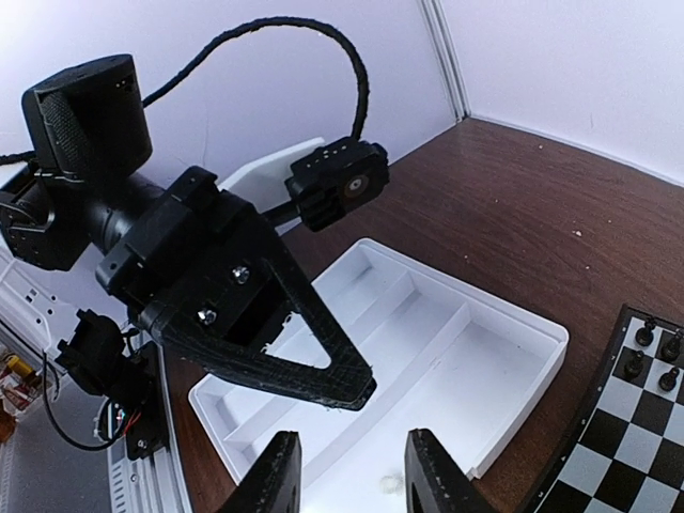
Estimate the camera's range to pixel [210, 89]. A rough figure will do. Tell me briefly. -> Looking through the camera, pixel [210, 89] is about 20 in away.
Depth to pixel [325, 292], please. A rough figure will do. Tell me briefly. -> Along the camera's viewing axis, pixel [325, 292] is 17 in out.
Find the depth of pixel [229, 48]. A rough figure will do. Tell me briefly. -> Measured from the camera, pixel [229, 48] is 19 in away.
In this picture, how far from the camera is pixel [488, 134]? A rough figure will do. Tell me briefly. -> The scene depth at pixel [488, 134] is 24 in.
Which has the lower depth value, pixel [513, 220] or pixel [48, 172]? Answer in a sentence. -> Comparing how far pixel [513, 220] and pixel [48, 172] are from the camera, the nearer is pixel [48, 172].
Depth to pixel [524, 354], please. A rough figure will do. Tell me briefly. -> Looking through the camera, pixel [524, 354] is about 12 in away.
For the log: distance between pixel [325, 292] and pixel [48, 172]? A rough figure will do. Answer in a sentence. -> The vector from pixel [325, 292] to pixel [48, 172] has a length of 13 in.
